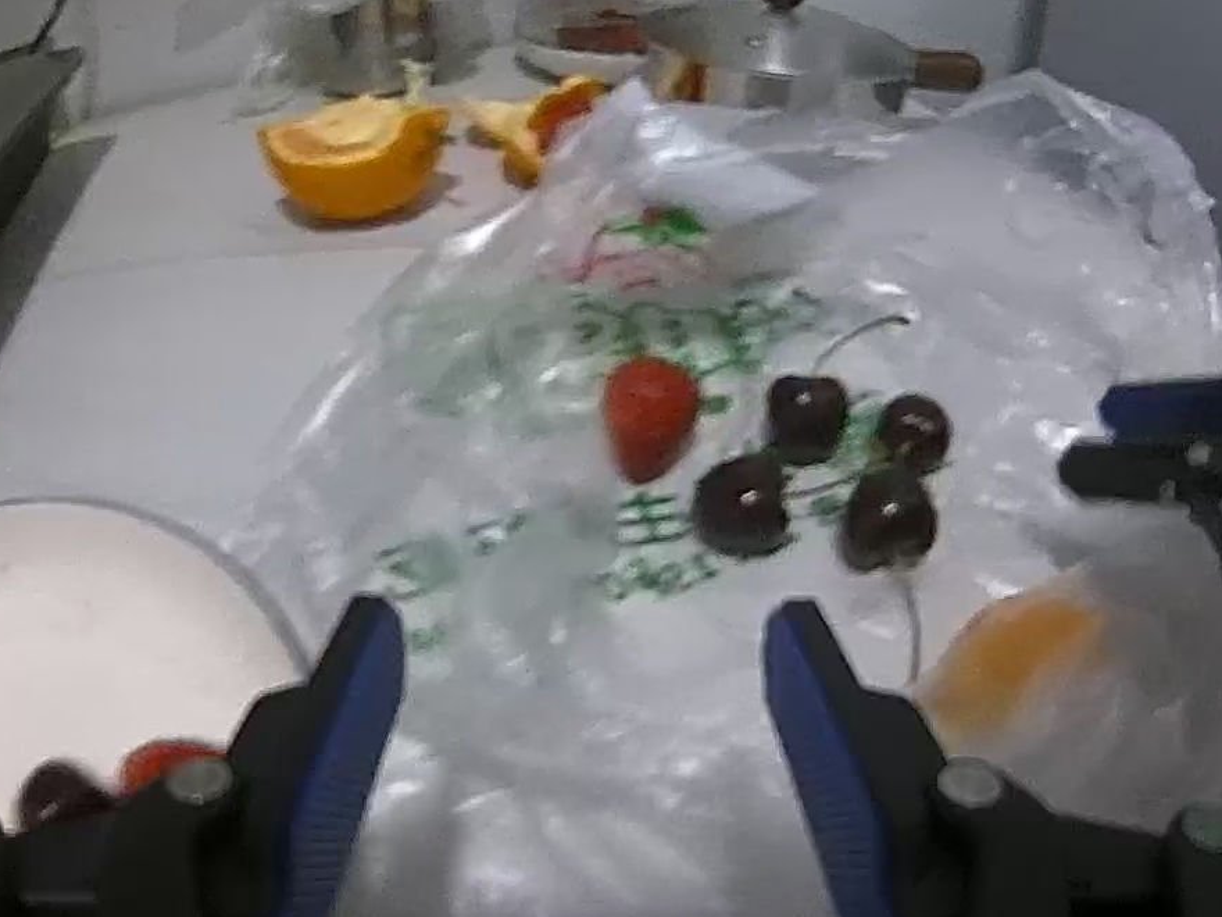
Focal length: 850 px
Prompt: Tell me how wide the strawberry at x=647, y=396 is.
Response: around 3.0 cm

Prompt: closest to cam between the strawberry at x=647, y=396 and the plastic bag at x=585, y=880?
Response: the plastic bag

